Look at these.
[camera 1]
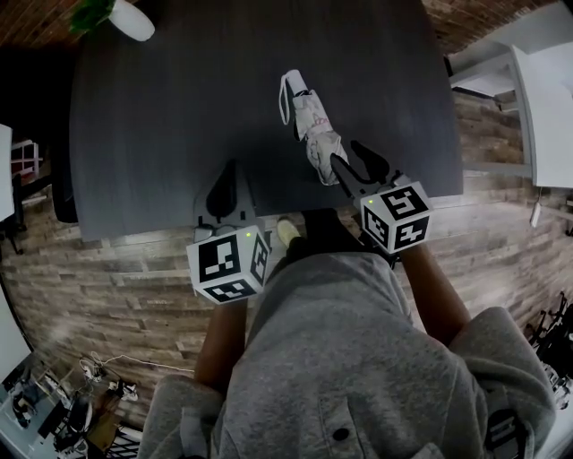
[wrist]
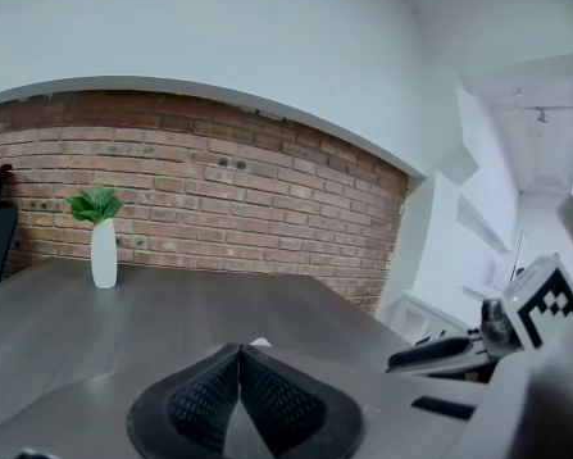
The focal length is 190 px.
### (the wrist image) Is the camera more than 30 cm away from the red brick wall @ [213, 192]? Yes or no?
yes

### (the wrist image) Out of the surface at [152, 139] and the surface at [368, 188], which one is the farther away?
surface at [368, 188]

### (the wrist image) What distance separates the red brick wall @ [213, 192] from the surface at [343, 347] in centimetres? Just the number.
66.4

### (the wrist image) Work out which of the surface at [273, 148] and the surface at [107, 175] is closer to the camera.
surface at [107, 175]

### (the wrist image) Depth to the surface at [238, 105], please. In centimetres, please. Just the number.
69.5

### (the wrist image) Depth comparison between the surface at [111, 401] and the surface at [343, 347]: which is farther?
surface at [343, 347]

